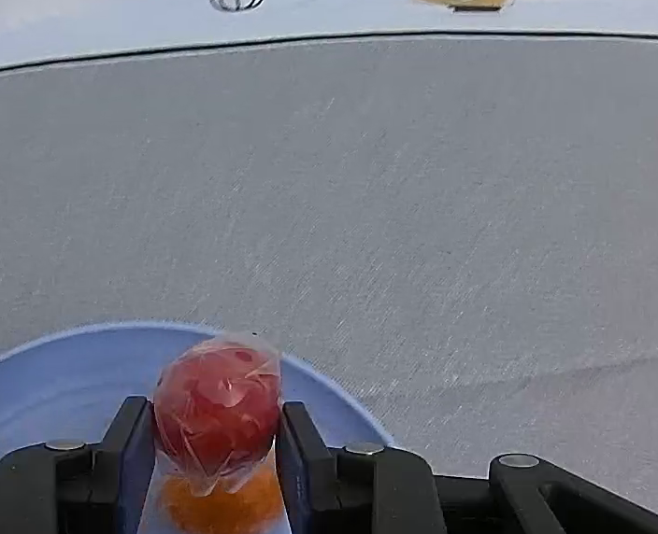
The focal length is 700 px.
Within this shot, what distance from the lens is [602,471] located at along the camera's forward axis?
248 millimetres

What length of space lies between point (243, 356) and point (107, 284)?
15.9cm

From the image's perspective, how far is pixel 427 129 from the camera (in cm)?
34.6

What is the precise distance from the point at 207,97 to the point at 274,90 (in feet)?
0.115

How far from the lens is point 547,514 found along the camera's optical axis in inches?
3.20

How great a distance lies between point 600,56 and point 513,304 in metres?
0.197

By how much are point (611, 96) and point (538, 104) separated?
0.166 feet

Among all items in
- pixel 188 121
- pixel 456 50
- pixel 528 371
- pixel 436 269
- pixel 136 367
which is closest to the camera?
pixel 136 367

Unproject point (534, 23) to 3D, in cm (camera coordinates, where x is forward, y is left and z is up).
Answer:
(40.2, -13.1, 14.8)

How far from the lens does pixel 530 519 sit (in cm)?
8.1

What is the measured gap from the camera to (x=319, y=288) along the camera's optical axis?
28.9 cm

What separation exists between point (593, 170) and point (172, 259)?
8.40 inches

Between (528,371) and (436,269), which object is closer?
(528,371)

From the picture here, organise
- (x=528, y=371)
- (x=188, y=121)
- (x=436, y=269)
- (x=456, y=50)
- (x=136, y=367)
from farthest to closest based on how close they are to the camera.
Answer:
(x=456, y=50) → (x=188, y=121) → (x=436, y=269) → (x=528, y=371) → (x=136, y=367)

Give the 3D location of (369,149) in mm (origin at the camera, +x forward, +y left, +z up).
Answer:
(335, -20, 56)

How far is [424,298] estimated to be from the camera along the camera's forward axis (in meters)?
0.289

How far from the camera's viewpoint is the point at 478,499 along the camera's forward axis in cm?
9.4

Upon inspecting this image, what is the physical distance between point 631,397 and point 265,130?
211 mm

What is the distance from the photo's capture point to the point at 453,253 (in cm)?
30.3

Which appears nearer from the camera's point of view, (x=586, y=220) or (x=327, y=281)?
(x=327, y=281)

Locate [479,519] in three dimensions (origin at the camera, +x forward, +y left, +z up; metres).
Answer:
(0.093, -0.022, -0.035)

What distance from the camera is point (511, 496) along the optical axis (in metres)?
0.087

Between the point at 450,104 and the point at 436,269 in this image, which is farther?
the point at 450,104
